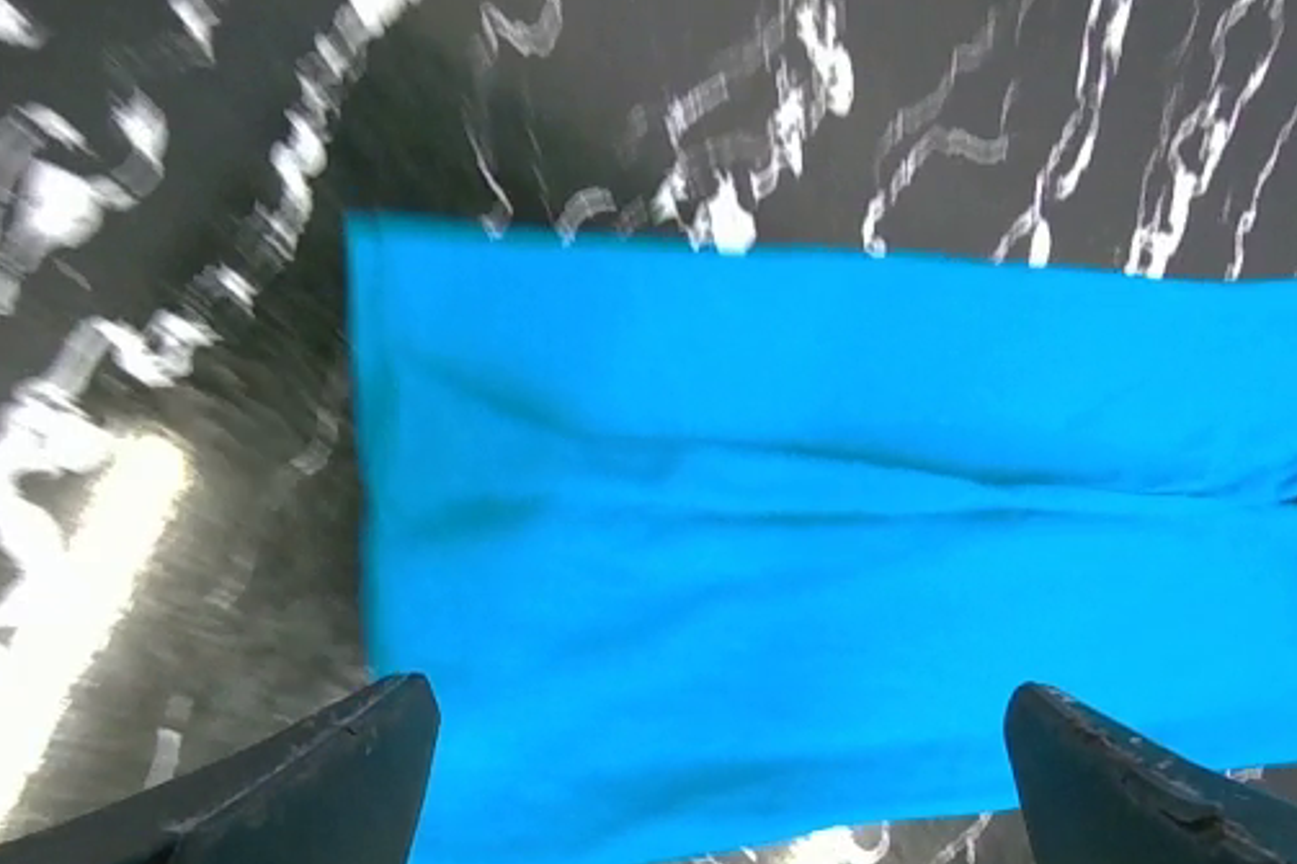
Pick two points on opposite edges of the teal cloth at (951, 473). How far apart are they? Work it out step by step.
Real span ≈ 20.4 cm
Edges: (951, 261), (951, 813)
Apparent span = 813 − 261 = 552 px
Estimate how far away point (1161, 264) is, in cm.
40.6
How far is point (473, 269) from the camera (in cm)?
29.8
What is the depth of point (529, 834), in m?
0.314
